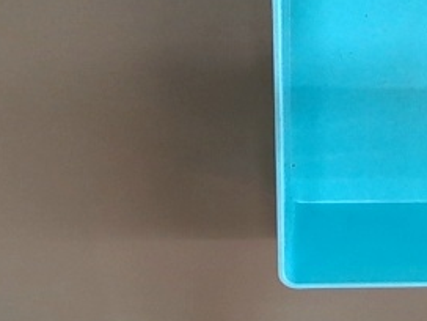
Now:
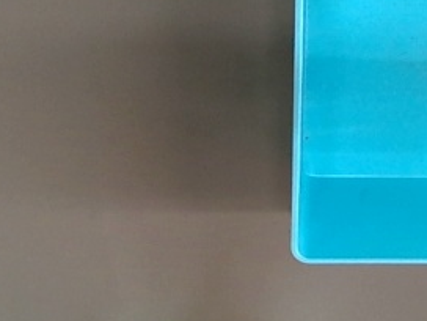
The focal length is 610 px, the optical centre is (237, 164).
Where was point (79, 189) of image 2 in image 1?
[71, 219]
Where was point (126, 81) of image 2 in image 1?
[115, 112]
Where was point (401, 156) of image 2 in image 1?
[386, 181]
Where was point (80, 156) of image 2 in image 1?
[72, 186]
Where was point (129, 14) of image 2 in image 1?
[117, 49]
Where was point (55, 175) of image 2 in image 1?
[48, 205]
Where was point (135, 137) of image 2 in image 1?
[126, 167]
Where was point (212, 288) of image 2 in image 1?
[205, 315]
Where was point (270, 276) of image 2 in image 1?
[262, 302]
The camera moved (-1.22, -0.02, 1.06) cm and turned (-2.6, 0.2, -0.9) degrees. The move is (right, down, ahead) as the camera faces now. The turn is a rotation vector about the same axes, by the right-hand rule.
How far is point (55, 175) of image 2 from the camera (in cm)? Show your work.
Match in image 1: (48, 205)
Lens distortion: small
Corrected for the turn = (48, 205) rotated by (2.6, -0.2, 0.9) degrees = (46, 174)
Disparity in x = 46 - 55 = -9 px, too small to triangulate
Estimated depth ≈ 54.2 cm
